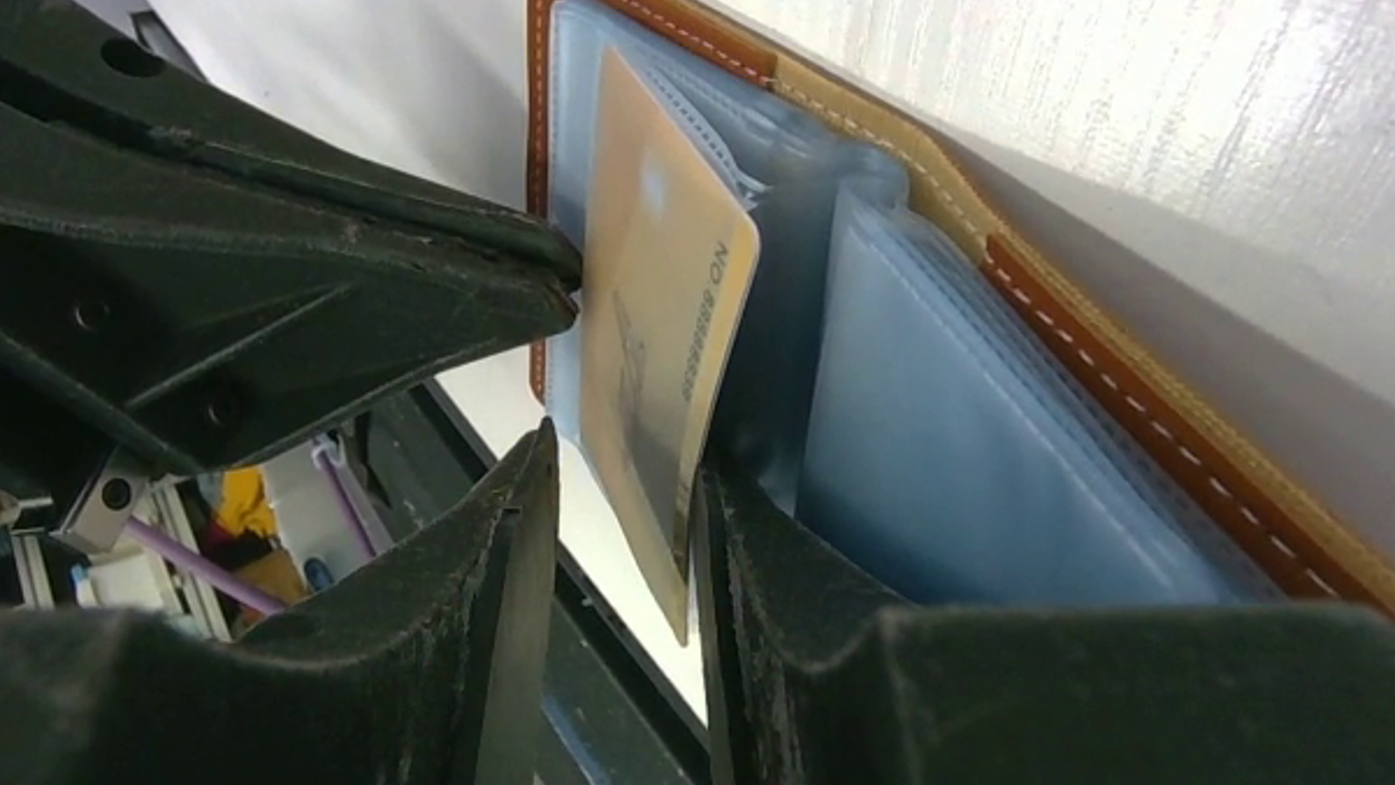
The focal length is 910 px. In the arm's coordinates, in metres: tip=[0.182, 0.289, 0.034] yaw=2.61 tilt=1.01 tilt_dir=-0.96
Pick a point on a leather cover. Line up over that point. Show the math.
Leather cover: pixel (1307, 551)
Where the gripper would land: (648, 440)
Error right in the image: about 0.087 m
Error up in the image: about 0.032 m (as if seen from straight overhead; perspective puts the point's pixel below the landing spot)
Image right, in the arm's axes = (cos(yaw), sin(yaw)) = (cos(2.61), sin(2.61)) = (-0.862, 0.507)
Image up, in the arm's axes = (-sin(yaw), cos(yaw)) = (-0.507, -0.862)
Move = error right * image right + error up * image up = 0.087 * (-0.862, 0.507) + 0.032 * (-0.507, -0.862) = (-0.091, 0.017) m
New position = tip + move = (0.182, 0.289) + (-0.091, 0.017) = (0.091, 0.306) m
Distance to move = sqrt((-0.091)^2 + 0.017^2) = 0.093 m
Lined up to begin with (within 0.02 m)? 0.093 >= 0.02, so no
